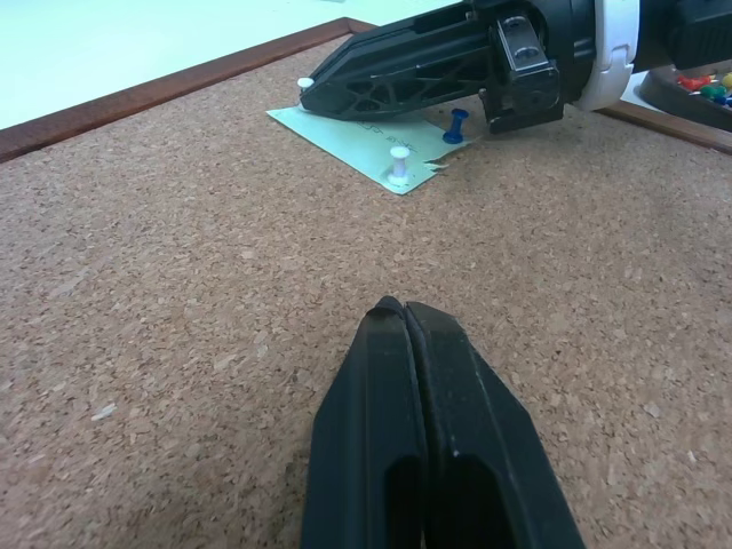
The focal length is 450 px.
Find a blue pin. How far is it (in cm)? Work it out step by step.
Position in the image: (458, 124)
Edge pixels: (452, 143), (458, 109)
Span in pixels = √((458 − 452)² + (143 − 109)²) = 35 px
Real span ≈ 1.3 cm
Depth = focal length × real span ÷ span in pixels = 450 × 1.3 ÷ 35 = 16.7 cm
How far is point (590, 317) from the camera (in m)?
0.121
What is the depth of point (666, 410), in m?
0.102
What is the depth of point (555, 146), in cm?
18.7
